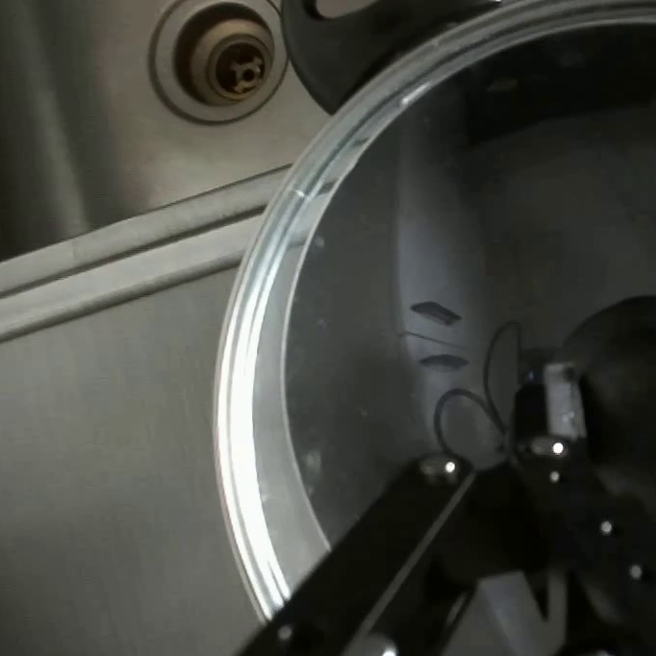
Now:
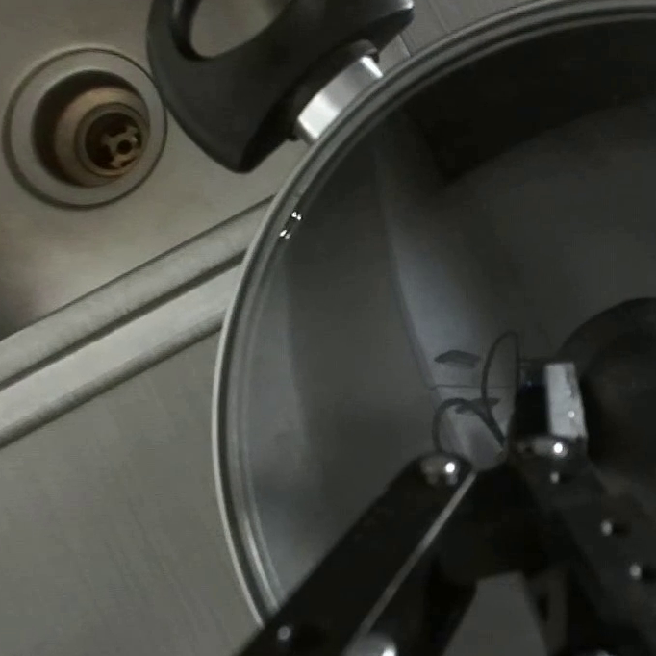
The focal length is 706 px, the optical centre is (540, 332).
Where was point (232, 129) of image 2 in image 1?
[335, 79]
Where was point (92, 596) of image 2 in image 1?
[149, 450]
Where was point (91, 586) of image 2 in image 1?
[150, 441]
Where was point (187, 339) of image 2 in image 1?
hidden
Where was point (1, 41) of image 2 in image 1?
out of view
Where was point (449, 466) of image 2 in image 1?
on the gripper
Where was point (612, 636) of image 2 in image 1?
on the gripper
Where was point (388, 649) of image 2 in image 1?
on the gripper
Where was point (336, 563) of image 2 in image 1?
on the gripper
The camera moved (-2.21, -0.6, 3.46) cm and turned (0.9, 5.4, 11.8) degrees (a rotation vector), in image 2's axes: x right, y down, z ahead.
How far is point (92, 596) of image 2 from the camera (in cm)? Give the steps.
Same point in image 1: (149, 450)
Lens distortion: small
With the camera's turn undone = (149, 450) rotated by (-0.9, -5.4, -11.8) degrees = (92, 558)
Parallax in y = 558 - 596 = -38 px
Pixels from centre = 558 - 332 = 226 px
Depth = (focal length * move down - pixels from centre * move ahead) / parallax = (706 * (-0.6) - 226 * 3.46) / (-38) = (-423.6 - 781.96) / (-38) = -1205.56 / (-38) = 31.7 cm
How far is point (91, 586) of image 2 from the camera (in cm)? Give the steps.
Same point in image 1: (150, 441)
Lens distortion: small
With the camera's turn undone = (150, 441) rotated by (-0.9, -5.4, -11.8) degrees = (91, 548)
Parallax in y = 548 - 586 = -38 px
Pixels from centre = 548 - 332 = 216 px
Depth = (focal length * move down - pixels from centre * move ahead) / parallax = (706 * (-0.6) - 216 * 3.46) / (-38) = (-423.6 - 747.36) / (-38) = -1170.96 / (-38) = 30.8 cm
